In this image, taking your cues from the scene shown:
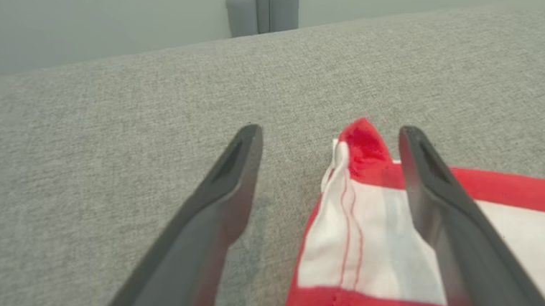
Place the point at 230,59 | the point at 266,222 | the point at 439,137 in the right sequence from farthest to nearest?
the point at 230,59, the point at 439,137, the point at 266,222

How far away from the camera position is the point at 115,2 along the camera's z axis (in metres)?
0.44

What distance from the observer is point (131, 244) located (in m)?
0.13

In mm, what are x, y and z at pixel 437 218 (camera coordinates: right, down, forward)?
(37, 15, 77)

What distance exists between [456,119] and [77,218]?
0.544ft

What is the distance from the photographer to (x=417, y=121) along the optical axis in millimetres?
161

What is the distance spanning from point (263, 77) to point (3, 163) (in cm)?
11.7

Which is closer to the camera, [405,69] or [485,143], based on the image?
[485,143]

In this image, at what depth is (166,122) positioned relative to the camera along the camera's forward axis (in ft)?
0.55

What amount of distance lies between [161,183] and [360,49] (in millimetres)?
137

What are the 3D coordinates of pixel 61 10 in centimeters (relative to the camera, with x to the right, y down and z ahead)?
(-24.9, -17.0, 42.8)

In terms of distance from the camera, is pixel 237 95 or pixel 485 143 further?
pixel 237 95

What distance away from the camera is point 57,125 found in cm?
16.7

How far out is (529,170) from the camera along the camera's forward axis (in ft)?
0.46

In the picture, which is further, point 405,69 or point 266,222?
point 405,69

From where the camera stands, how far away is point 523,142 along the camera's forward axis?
151 millimetres

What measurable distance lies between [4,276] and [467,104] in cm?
20.1

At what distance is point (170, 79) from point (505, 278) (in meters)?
0.17

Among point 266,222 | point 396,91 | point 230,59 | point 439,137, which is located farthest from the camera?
point 230,59

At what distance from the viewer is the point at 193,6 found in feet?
1.52

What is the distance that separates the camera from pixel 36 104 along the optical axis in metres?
0.18

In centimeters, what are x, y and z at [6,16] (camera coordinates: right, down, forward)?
(-30.4, -15.7, 41.7)

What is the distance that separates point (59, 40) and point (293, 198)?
0.45 m
